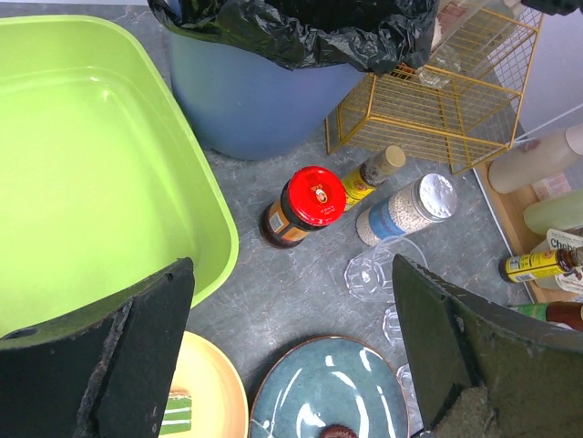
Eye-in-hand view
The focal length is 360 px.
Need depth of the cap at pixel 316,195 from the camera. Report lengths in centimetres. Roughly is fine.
38 centimetres or so.

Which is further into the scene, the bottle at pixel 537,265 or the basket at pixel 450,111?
It's the basket.

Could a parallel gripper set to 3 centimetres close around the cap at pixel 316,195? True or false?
False

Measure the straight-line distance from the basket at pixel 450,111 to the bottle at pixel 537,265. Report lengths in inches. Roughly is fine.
I'd say 13 inches.

